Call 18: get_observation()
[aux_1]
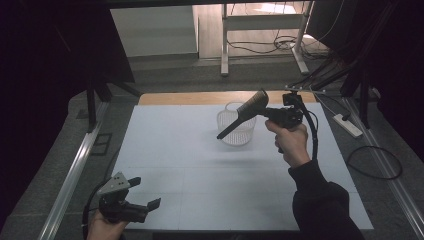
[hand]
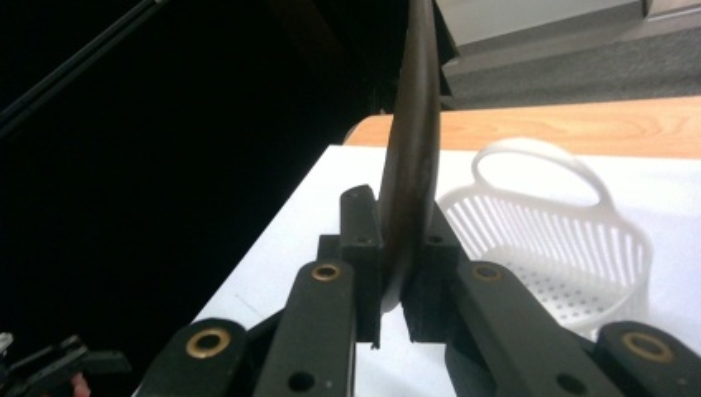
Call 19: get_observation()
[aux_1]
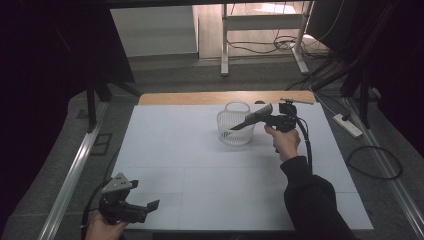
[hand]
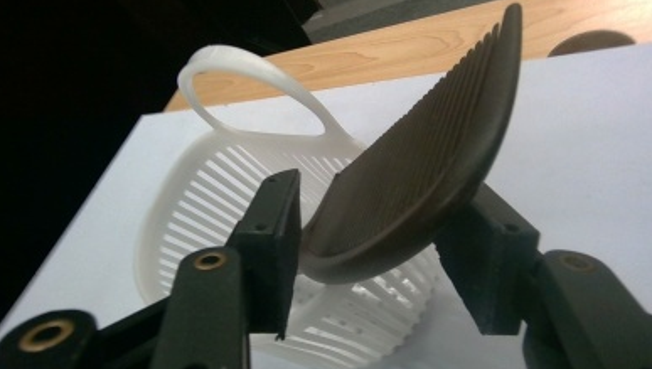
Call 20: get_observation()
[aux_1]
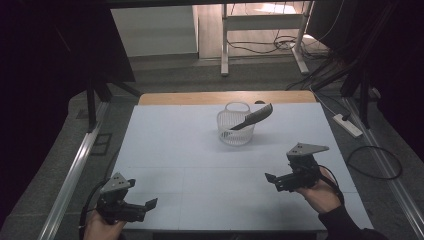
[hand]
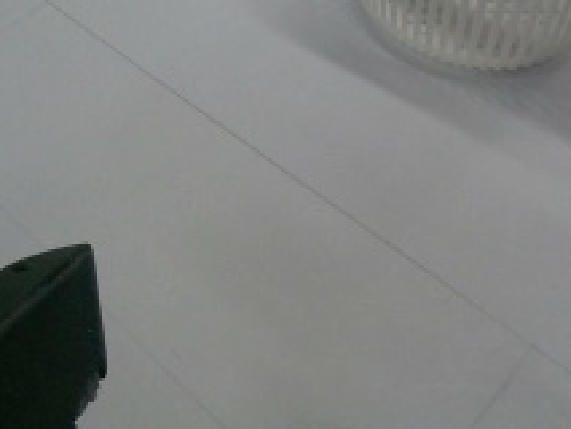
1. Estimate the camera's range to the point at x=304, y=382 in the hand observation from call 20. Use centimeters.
About 20.5 cm from the camera.
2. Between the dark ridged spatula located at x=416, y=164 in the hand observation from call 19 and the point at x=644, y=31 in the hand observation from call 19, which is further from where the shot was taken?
It's the point at x=644, y=31 in the hand observation from call 19.
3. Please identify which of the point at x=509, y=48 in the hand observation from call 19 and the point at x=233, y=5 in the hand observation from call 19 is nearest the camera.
The point at x=509, y=48 in the hand observation from call 19.
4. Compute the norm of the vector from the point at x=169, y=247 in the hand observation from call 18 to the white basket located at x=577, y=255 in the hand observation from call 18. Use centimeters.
approx 113.1 cm
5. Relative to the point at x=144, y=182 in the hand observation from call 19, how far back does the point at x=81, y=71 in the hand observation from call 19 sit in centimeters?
Estimated 64.9 cm.
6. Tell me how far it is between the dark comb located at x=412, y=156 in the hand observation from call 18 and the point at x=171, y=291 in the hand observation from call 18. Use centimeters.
~125.2 cm
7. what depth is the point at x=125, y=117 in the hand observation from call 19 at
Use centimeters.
It's about 118.9 cm away.
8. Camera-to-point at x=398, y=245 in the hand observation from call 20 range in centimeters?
Somewhere near 22.8 cm.
